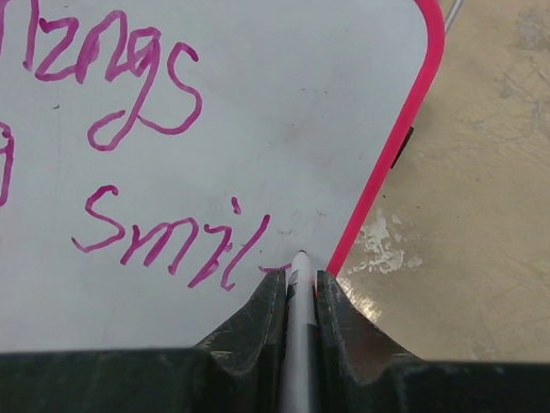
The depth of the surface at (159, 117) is 6.2 in.
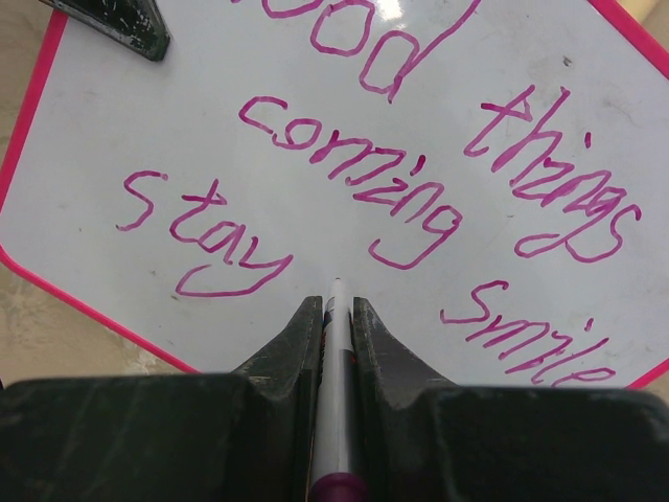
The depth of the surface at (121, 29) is 6.2 in.
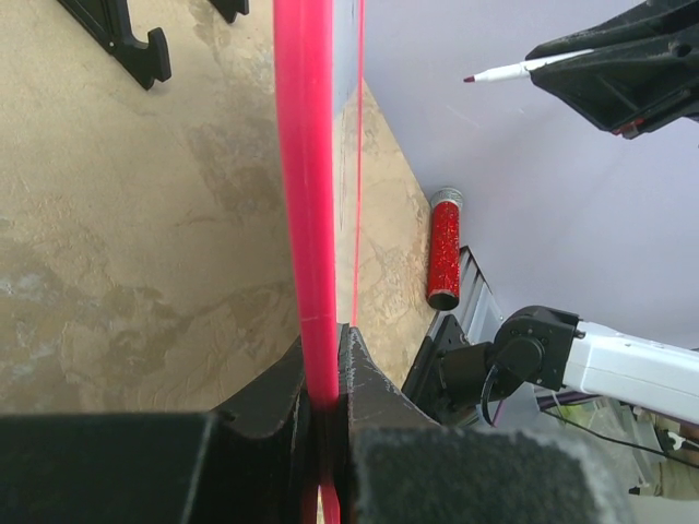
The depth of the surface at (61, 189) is 8.8 in.
